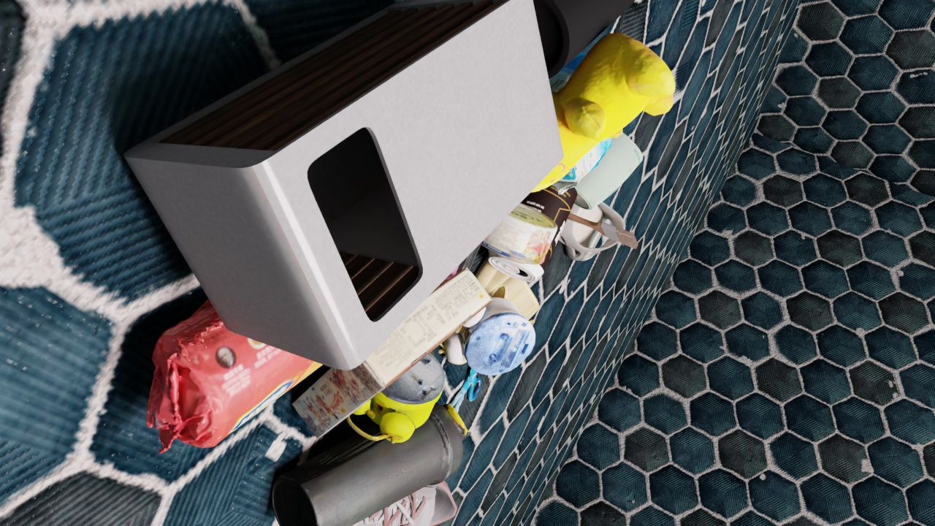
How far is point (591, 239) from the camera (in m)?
1.081
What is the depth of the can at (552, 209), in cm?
81.1
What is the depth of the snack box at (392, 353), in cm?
59.1
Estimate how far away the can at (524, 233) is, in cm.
71.1
